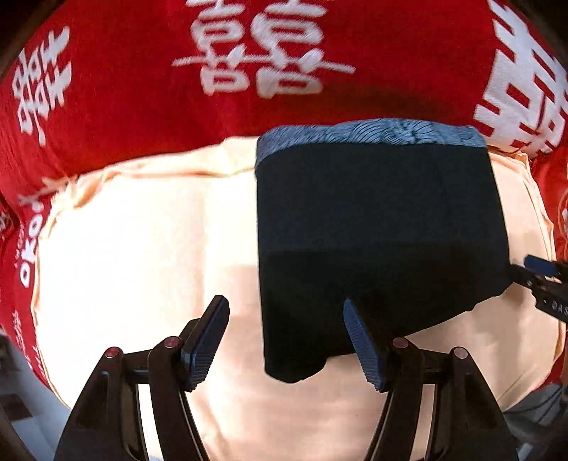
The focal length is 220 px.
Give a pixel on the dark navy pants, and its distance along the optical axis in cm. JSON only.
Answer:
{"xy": [376, 233], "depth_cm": 14.3}

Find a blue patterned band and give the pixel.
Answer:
(373,133)

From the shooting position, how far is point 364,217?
0.484 feet

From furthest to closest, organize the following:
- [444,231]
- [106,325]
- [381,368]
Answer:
[106,325], [444,231], [381,368]

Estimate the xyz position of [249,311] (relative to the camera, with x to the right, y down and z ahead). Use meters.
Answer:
(-0.038, 0.074, 0.224)

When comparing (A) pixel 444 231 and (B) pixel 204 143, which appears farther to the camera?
(B) pixel 204 143

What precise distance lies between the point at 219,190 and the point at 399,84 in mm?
253

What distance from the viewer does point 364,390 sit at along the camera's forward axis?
171 millimetres

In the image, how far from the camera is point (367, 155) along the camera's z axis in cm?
16.3

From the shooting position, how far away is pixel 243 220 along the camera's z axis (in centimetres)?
25.3

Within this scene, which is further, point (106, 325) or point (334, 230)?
point (106, 325)

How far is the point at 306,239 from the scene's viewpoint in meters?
0.149

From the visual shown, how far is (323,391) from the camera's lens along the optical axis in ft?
0.597

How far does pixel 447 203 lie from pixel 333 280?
11.8 centimetres

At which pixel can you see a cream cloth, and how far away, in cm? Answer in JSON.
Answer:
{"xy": [141, 248], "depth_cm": 24.0}

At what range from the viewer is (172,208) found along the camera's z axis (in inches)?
10.15

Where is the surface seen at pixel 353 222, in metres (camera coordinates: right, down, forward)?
(0.047, -0.013, 0.148)

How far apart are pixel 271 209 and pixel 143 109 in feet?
0.730

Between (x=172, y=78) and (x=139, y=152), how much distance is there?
13.3cm

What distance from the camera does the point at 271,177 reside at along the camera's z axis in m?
0.175
